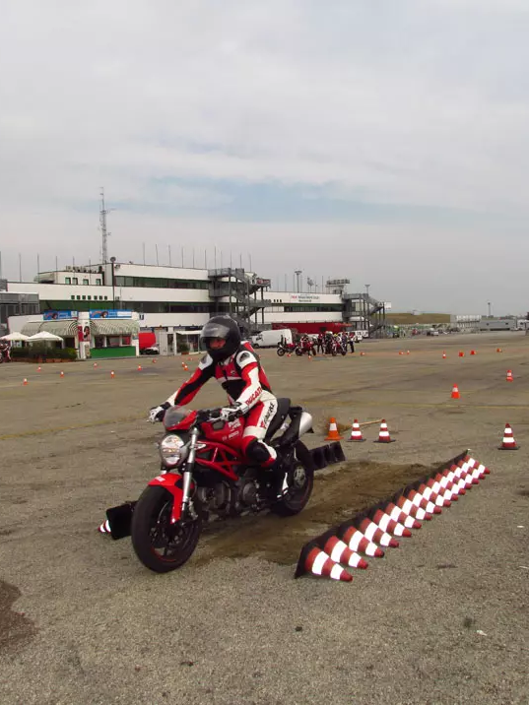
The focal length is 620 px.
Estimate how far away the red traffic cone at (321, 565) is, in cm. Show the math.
Opposite edges: (296, 570), (352, 576)
Real span ≈ 39.8 cm
Span in pixels = √((352 - 296)² + (576 - 570)²) = 56 px
Depth = focal length · real span / span in pixels = 620 · 39.8 / 56 = 440.6 cm
